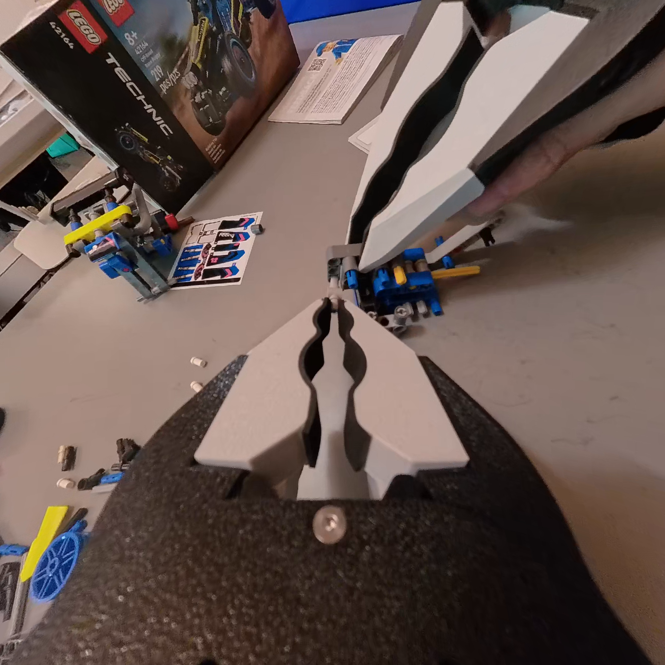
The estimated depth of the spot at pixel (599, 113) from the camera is 96 mm.
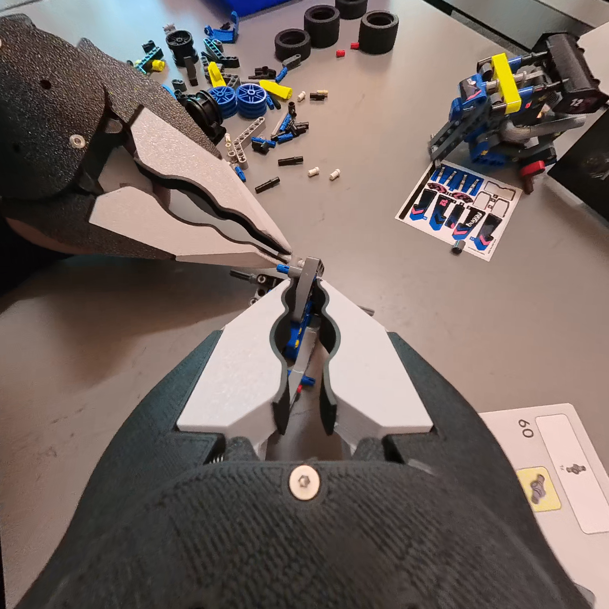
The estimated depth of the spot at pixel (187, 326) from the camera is 187 mm.
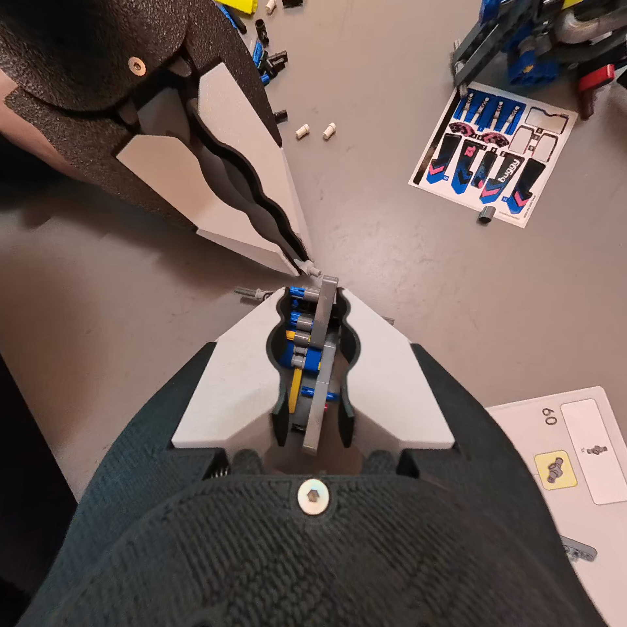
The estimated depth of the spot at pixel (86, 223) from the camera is 210 mm.
